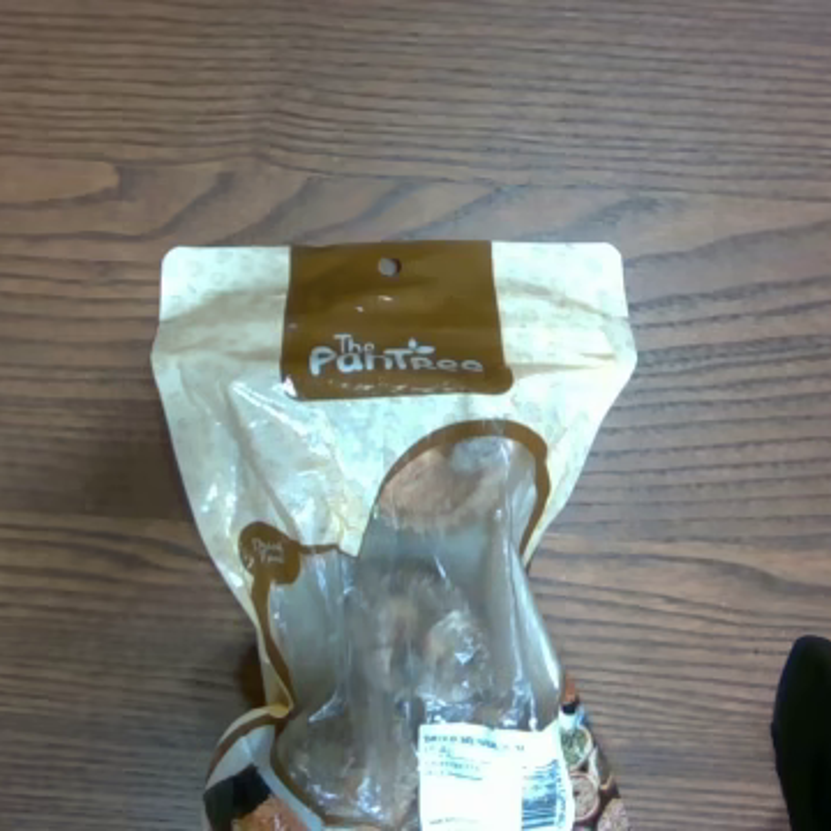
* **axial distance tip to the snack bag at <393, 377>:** 0.14 meters
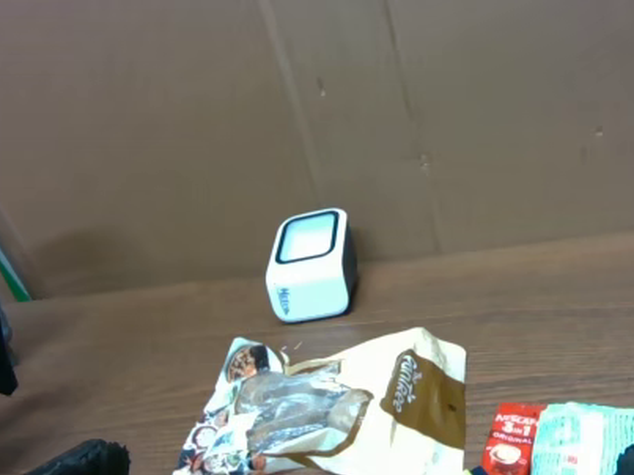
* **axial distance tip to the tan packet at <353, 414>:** 0.21 meters
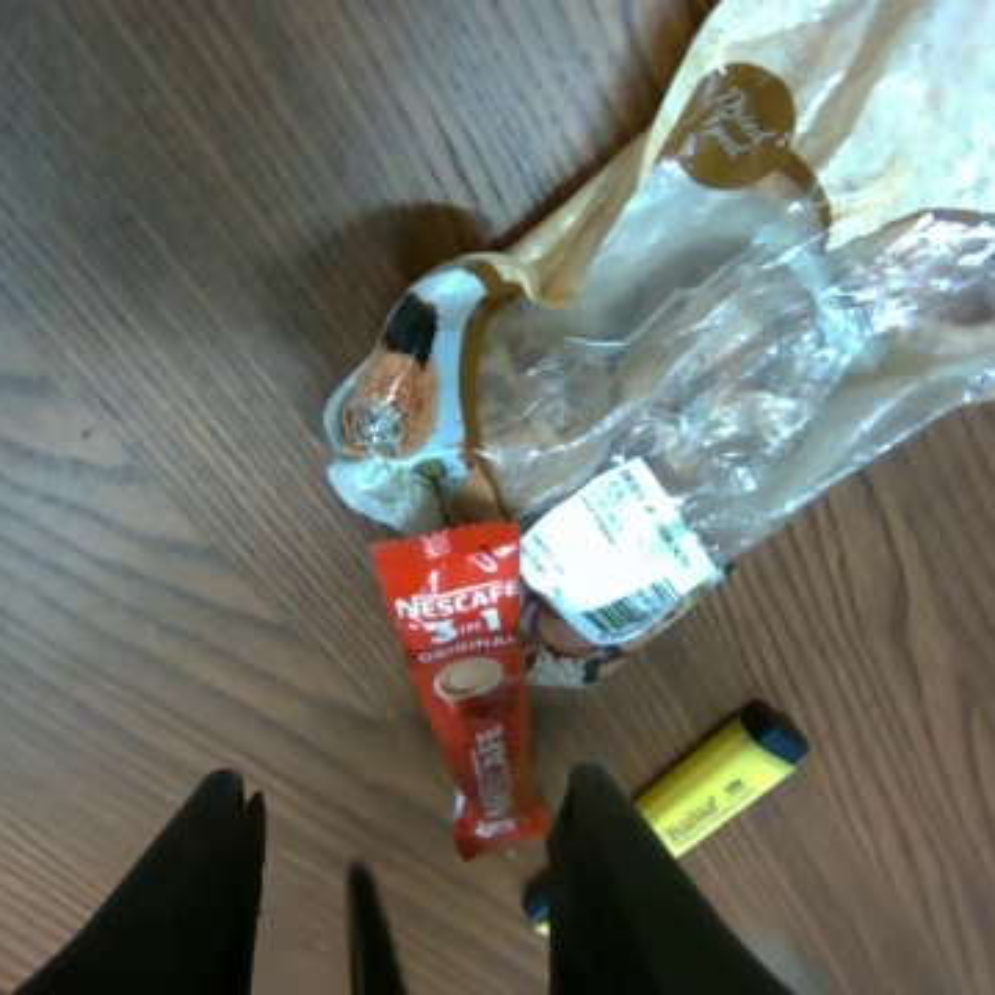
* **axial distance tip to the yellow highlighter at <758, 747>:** 0.15 meters
